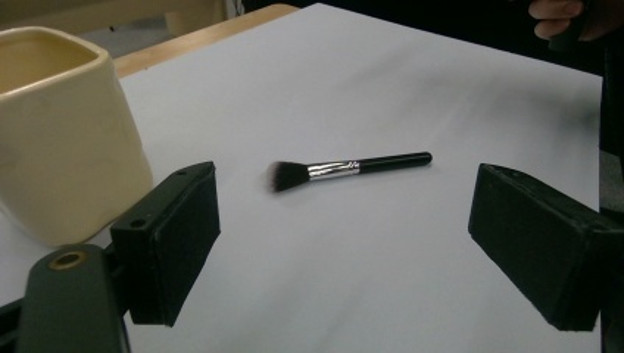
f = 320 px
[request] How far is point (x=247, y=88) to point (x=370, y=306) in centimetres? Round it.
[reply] 29
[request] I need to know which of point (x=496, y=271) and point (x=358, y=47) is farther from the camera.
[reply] point (x=358, y=47)
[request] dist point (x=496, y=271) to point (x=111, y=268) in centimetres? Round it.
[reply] 24
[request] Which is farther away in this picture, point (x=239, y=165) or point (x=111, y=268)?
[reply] point (x=239, y=165)
